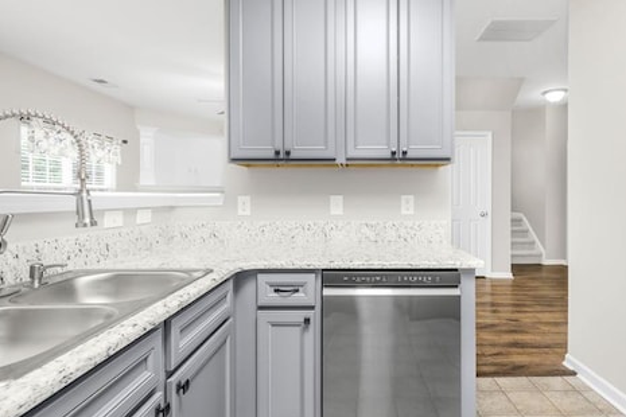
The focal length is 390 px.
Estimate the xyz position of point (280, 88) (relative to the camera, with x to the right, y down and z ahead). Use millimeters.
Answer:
(-170, -669, 2189)

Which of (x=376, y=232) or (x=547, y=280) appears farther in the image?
(x=547, y=280)

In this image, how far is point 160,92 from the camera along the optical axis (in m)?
4.53

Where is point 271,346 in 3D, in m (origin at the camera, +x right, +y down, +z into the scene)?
(-0.19, 0.64, 1.87)

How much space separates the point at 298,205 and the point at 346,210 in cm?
31

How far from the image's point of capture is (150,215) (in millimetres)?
2402

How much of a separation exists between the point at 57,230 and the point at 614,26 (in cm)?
306

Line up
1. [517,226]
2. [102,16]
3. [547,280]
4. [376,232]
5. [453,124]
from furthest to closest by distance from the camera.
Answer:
[517,226] > [547,280] > [102,16] > [376,232] > [453,124]

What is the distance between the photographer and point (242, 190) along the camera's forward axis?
2583 millimetres

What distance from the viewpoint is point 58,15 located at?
3290 mm

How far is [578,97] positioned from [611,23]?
496 millimetres

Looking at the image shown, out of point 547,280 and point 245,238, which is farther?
point 547,280

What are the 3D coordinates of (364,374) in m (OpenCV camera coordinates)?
(0.24, 0.76, 1.80)

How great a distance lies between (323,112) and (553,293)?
13.4ft

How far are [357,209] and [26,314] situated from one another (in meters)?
1.69

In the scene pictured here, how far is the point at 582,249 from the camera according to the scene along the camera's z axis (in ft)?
8.02

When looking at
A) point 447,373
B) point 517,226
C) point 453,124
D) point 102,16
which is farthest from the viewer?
point 517,226

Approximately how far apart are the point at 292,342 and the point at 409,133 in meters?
1.24

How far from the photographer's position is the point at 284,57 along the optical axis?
2.18 metres

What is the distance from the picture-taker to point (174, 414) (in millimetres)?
1285

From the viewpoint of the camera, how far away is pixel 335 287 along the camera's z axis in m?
1.81

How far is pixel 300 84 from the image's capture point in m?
2.18
